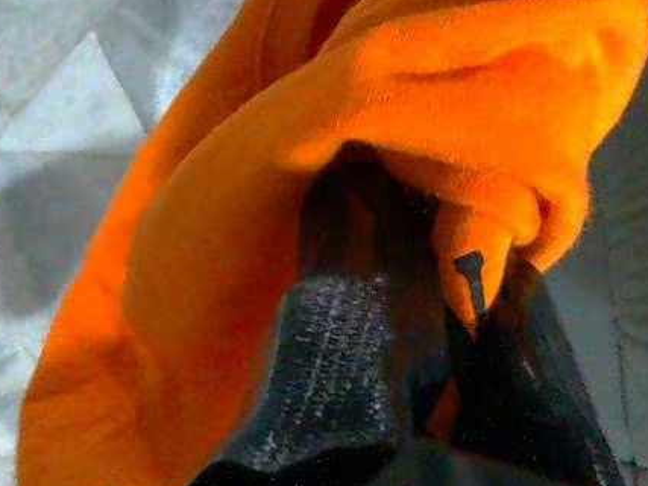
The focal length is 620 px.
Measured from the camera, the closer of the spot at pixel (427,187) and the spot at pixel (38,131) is the spot at pixel (427,187).
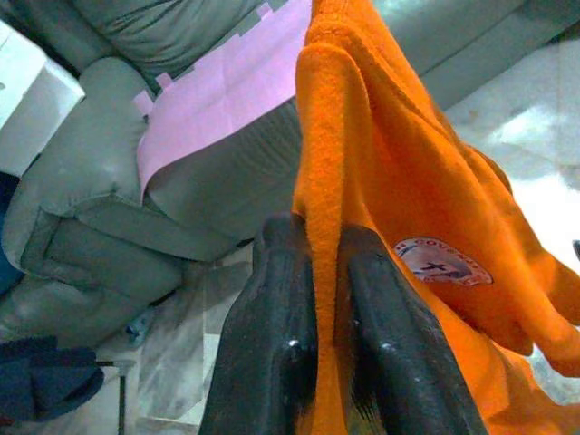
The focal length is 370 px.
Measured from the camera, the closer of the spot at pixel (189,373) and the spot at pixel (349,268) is the spot at pixel (349,268).
